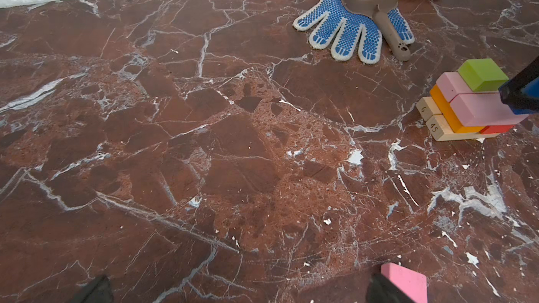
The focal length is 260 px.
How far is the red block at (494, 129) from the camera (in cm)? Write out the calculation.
Physical span ~ 3.3 cm
Edge pixels: (480, 130), (512, 128)
Apparent span = sqrt((512 - 480)**2 + (130 - 128)**2) = 32 px
Depth = focal length * physical span / apparent span = 260 * 3.3 / 32 = 26.8 cm
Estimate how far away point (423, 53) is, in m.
0.372
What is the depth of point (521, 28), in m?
0.419
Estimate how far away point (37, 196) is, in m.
0.237
